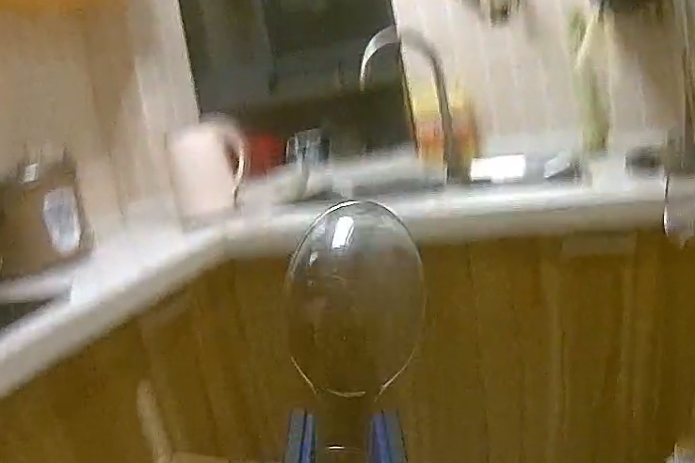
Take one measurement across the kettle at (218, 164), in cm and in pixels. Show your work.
Real size ≈ 19.1 cm
Edges: (171, 173), (248, 160)
Size in pixels = √((248 - 171)² + (173 - 160)²) = 78 px
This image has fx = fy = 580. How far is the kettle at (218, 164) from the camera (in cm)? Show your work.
Distance from the camera = focal length · real size / size in pixels = 580 · 19.1 / 78 = 142.0 cm
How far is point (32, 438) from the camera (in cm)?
74.3
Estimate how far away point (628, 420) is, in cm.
108.2
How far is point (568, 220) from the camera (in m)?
0.977
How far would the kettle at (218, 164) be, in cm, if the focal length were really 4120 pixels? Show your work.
Distance from the camera = focal length · real size / size in pixels = 4120 · 19.1 / 78 = 1008.9 cm
